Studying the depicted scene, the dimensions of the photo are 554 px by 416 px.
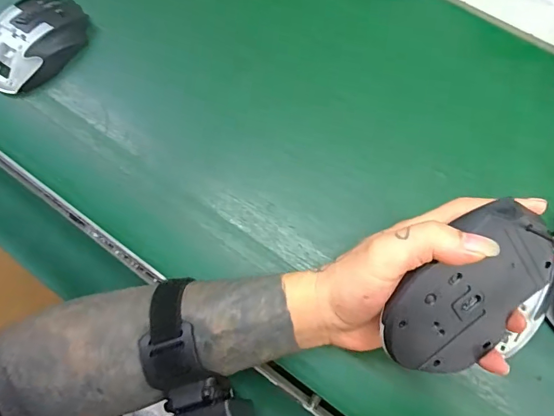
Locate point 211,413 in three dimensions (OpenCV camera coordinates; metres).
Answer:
(-0.041, 0.126, 0.267)

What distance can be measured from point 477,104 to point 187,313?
33.8cm

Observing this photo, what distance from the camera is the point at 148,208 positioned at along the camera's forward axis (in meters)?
0.380

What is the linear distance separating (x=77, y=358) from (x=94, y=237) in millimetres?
148

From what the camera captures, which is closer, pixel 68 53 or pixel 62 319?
pixel 62 319

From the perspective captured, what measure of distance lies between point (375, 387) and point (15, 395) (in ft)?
0.818

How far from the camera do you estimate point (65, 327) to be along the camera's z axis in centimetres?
27.3

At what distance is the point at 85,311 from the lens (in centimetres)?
27.9

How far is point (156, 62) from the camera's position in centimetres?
41.2

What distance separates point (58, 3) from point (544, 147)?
20.30 inches

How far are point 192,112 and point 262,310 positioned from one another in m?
0.219

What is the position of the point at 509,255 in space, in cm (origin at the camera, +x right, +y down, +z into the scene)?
(13.4, 2.6, 23.5)

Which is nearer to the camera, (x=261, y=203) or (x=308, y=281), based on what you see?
(x=308, y=281)

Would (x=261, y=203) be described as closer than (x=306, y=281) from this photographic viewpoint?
No

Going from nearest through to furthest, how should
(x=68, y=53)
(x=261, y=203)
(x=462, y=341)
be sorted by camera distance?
(x=462, y=341) < (x=261, y=203) < (x=68, y=53)

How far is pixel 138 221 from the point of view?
14.99 inches

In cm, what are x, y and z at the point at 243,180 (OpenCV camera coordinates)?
(-3.1, -2.7, 37.7)

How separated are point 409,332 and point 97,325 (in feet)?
0.636

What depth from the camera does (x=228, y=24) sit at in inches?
16.89

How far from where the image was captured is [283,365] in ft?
1.102

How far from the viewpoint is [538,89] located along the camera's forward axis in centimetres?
38.2

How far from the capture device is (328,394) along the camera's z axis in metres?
0.335

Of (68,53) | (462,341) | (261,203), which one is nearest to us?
(462,341)
